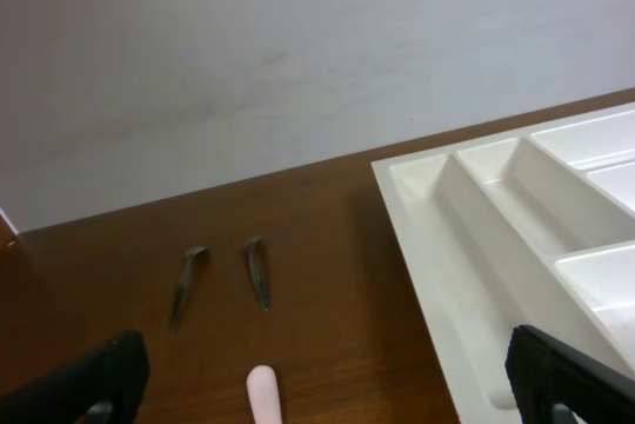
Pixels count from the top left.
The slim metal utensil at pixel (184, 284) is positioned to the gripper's left.
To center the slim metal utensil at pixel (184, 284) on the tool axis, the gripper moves 0.162 meters left and 0.183 meters down.
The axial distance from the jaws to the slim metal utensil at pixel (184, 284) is 0.271 meters.
